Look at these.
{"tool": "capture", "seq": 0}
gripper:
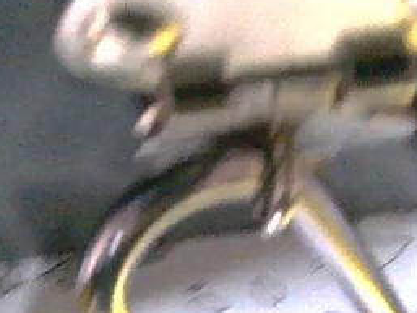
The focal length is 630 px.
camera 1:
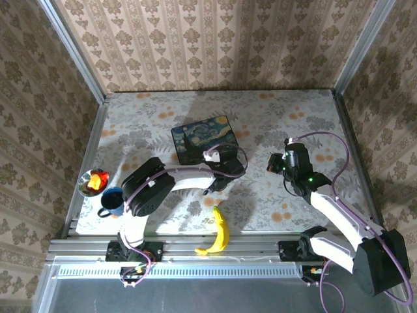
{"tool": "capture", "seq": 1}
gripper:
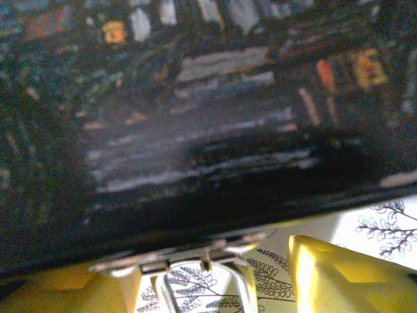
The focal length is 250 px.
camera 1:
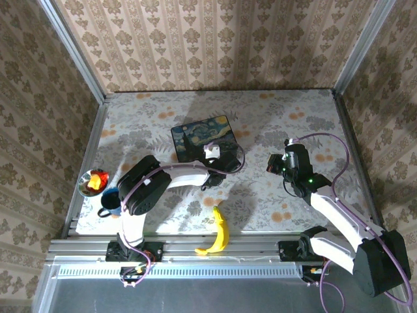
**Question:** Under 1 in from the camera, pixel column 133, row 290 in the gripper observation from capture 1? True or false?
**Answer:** False

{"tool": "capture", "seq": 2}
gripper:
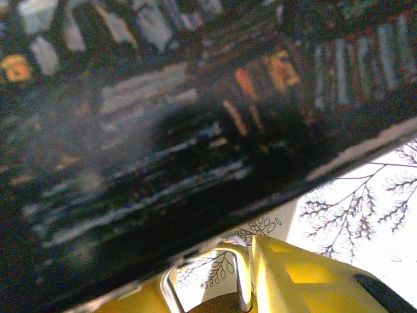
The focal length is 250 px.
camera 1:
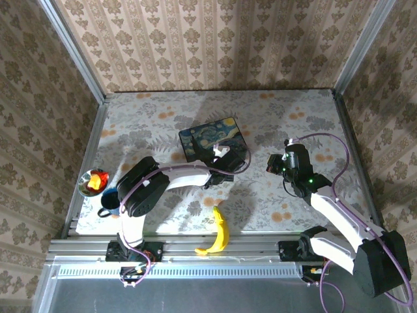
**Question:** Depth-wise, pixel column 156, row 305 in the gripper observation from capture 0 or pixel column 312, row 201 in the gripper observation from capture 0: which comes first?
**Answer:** pixel column 312, row 201 in the gripper observation from capture 0

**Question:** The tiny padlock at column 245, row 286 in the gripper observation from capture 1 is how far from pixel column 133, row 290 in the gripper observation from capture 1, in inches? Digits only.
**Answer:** 1.7

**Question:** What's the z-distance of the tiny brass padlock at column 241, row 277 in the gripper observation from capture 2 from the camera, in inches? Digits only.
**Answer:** 4.2

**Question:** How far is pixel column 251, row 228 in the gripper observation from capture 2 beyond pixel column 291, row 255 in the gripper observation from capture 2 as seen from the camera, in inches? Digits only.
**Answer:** 1.4

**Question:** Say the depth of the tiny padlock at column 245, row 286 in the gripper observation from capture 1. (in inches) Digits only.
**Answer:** 3.9

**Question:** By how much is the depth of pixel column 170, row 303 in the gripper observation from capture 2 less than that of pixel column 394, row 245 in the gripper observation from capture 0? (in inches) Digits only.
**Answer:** 0.9

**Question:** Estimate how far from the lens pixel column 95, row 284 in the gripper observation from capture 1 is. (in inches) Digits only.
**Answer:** 2.5

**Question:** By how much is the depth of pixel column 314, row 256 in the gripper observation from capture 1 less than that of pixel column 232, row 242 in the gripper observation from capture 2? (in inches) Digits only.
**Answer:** 1.4

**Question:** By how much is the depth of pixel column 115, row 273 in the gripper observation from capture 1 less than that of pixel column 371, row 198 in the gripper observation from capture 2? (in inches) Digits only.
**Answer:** 1.7

